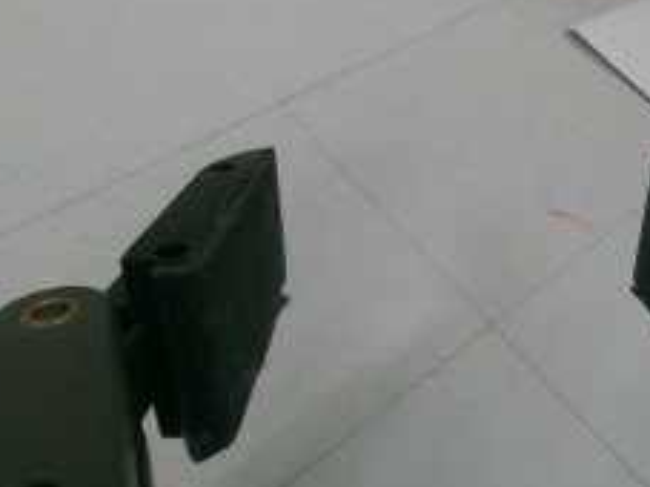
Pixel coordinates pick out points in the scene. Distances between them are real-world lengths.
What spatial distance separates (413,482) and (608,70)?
150 mm

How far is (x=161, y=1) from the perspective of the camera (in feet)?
0.72

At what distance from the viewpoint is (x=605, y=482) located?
0.13m

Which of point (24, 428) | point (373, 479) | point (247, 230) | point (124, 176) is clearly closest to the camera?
point (24, 428)

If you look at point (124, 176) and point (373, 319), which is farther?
point (124, 176)

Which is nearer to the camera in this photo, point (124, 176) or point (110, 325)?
point (110, 325)

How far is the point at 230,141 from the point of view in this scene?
0.18 m

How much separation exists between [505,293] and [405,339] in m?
0.03

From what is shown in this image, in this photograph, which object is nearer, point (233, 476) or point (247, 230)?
point (247, 230)

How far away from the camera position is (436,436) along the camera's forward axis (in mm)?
134

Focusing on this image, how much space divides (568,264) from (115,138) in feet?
0.42

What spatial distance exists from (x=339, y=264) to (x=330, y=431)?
0.139 ft

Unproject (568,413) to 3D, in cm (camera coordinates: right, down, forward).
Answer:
(5.6, 3.9, 13.5)

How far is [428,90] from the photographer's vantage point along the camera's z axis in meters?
0.19

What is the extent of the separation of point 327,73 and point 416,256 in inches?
2.85

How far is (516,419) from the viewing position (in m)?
0.14

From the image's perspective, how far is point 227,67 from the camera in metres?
0.20

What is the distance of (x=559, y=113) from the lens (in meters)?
0.19

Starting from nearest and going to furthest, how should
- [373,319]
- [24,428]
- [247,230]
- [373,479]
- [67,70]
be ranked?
[24,428] < [247,230] < [373,479] < [373,319] < [67,70]

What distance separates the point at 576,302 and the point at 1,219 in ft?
0.48

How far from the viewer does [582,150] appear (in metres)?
0.18

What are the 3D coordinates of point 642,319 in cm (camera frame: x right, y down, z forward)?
(8.0, 1.9, 14.7)

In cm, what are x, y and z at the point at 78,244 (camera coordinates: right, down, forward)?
(-6.0, 0.1, 16.5)
